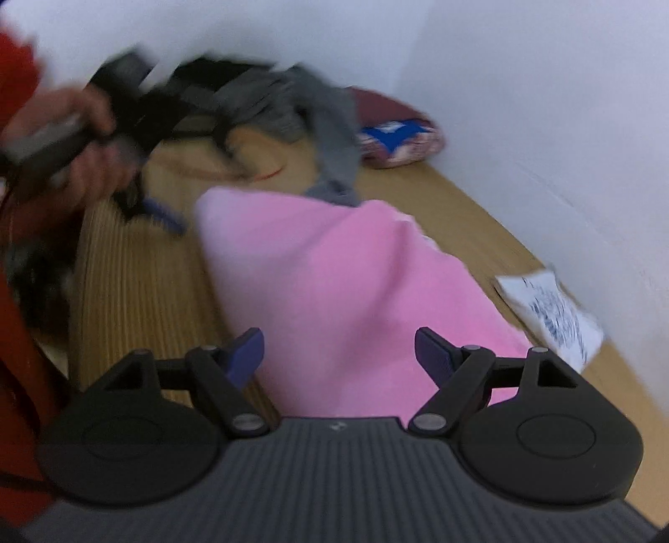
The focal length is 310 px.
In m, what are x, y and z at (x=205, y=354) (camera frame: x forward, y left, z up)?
(0.095, 0.045, -0.022)

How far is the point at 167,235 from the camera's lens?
0.33 metres

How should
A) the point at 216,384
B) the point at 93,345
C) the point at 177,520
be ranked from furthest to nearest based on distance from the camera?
the point at 93,345, the point at 216,384, the point at 177,520

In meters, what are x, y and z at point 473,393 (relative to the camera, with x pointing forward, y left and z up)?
(0.073, -0.034, -0.027)

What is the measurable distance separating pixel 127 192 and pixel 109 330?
0.14 meters

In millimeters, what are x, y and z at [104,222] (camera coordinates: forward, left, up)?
(306, 303, 86)

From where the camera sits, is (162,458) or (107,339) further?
(107,339)

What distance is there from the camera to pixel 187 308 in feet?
0.88

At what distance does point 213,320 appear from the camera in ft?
0.89

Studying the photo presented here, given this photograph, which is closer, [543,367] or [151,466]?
[151,466]

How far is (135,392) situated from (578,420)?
10.7cm

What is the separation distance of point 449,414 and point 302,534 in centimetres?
4.3

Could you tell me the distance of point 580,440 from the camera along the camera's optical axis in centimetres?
4.6

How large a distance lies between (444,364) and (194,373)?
3.58 inches

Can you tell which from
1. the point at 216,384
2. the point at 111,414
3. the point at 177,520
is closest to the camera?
the point at 177,520

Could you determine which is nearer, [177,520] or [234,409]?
[177,520]

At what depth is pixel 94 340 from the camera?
20.2 cm

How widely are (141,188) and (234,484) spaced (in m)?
0.31

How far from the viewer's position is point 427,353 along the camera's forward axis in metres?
0.13

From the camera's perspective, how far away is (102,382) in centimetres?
6.9

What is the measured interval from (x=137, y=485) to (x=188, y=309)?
256mm

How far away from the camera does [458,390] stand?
7.4 cm

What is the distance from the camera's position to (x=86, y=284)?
0.24m
